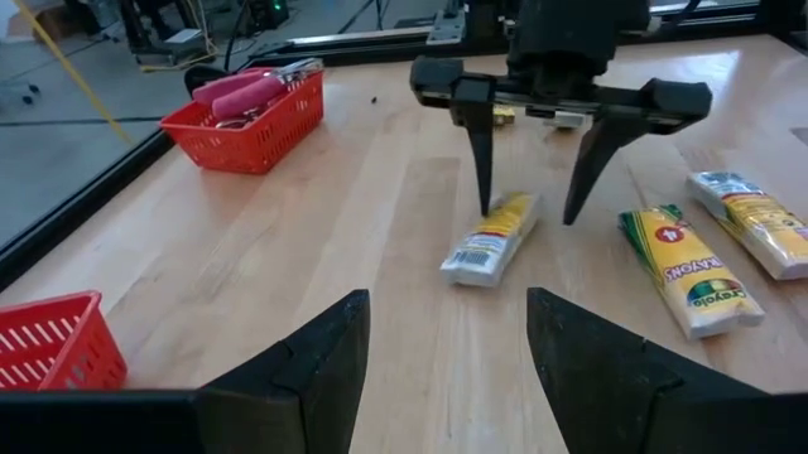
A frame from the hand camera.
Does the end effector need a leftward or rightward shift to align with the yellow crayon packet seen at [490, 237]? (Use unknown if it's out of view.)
Right
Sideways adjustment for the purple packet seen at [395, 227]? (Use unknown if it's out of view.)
unknown
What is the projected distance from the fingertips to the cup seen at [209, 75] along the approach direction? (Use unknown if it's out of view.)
unknown
